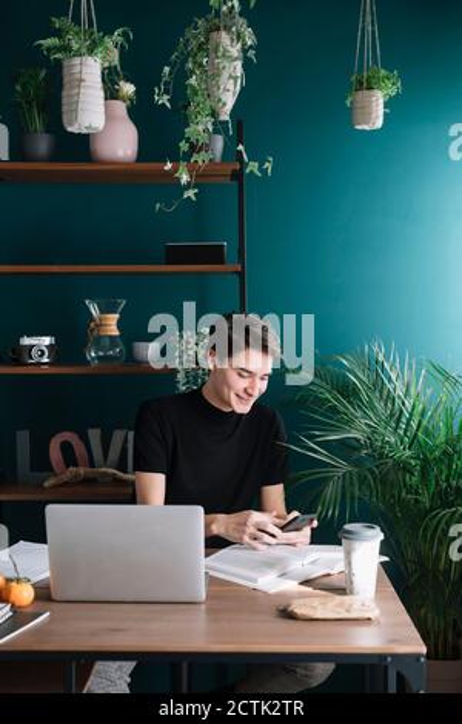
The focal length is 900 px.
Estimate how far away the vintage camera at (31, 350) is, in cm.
348.6
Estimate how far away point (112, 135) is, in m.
3.40
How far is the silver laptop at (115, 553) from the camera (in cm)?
193.1
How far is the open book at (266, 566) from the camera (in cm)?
224.9
